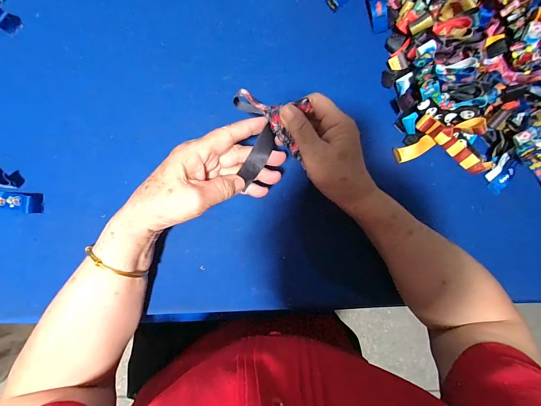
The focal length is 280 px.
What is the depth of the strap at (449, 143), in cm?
37.3
